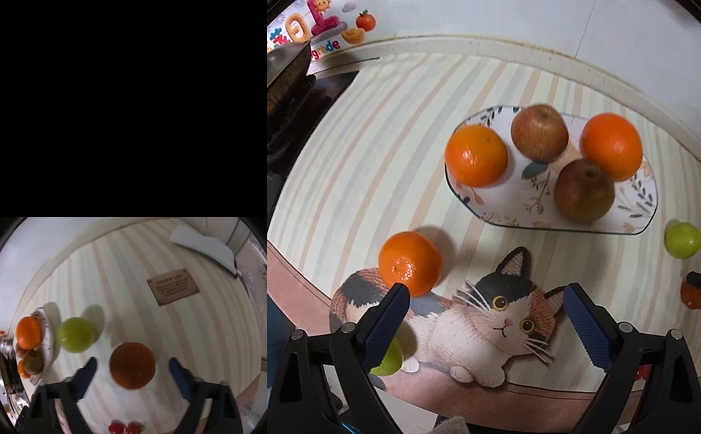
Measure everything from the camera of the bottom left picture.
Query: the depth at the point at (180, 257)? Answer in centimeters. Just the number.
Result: 13.7
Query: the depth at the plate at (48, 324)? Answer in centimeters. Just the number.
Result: 15.4
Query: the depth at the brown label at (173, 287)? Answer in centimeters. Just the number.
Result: 13.8
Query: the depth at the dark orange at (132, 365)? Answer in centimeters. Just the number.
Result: 9.6
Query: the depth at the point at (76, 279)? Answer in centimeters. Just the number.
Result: 18.0
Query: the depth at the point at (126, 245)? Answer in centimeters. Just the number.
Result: 16.1
